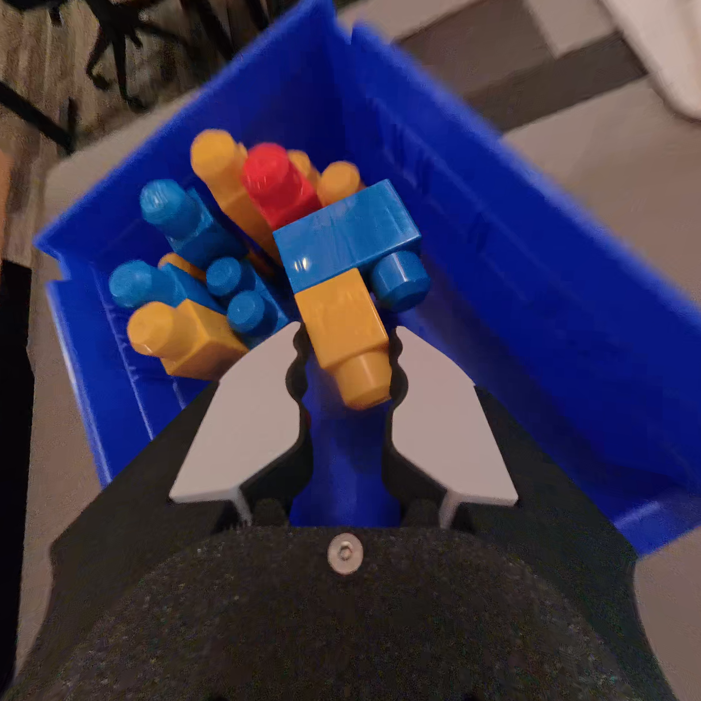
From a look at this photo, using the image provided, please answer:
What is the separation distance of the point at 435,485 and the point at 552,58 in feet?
1.060

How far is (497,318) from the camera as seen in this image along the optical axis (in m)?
0.179

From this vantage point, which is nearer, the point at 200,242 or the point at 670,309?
the point at 670,309

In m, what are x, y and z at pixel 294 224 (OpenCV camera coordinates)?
(-0.028, -0.063, 0.146)

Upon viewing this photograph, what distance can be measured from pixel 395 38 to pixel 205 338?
1.037ft

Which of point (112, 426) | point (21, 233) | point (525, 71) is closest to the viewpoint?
point (112, 426)

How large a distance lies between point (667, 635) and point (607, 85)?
0.334 metres

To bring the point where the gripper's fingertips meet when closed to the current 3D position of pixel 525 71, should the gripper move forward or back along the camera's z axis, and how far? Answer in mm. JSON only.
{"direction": "forward", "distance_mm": 81}

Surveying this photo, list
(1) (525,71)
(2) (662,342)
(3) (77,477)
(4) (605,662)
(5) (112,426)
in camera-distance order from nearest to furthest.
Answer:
(4) (605,662) → (2) (662,342) → (5) (112,426) → (1) (525,71) → (3) (77,477)

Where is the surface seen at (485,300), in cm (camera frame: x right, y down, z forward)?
(8.3, -3.1, 18.0)

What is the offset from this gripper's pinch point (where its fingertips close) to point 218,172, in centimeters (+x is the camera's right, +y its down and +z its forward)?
(-6.9, -8.5, 1.2)

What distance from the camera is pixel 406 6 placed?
0.267 m

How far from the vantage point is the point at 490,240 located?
14.4 centimetres

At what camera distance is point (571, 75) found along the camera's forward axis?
0.705ft

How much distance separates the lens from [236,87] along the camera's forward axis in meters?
0.163

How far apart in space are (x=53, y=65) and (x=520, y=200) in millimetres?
3067

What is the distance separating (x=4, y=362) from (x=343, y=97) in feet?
1.340

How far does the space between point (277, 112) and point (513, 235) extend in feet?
0.529

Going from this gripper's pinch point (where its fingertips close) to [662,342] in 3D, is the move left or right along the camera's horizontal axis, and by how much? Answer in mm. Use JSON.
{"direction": "right", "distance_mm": 104}

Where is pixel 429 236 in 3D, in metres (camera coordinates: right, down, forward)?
(0.052, -0.076, 0.194)

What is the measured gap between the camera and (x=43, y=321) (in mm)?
311

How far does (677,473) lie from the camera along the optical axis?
12.1 centimetres

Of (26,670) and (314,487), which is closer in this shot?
(26,670)

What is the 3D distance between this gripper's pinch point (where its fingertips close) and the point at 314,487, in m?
0.123

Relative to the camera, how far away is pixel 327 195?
17.8cm

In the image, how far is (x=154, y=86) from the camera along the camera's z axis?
1.509 meters
